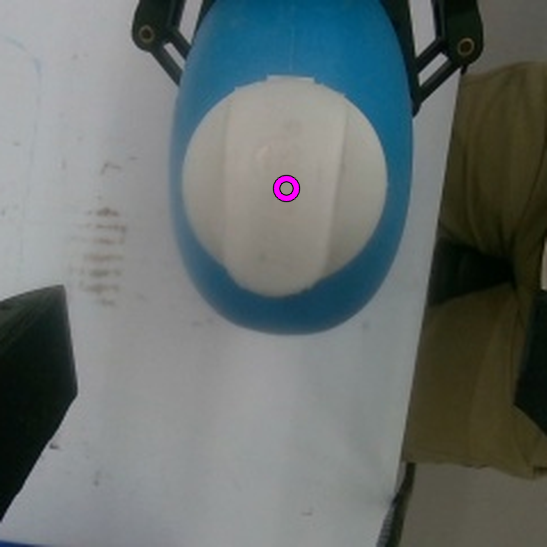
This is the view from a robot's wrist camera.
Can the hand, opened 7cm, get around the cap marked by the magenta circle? yes
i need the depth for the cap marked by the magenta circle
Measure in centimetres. approximately 7.4cm
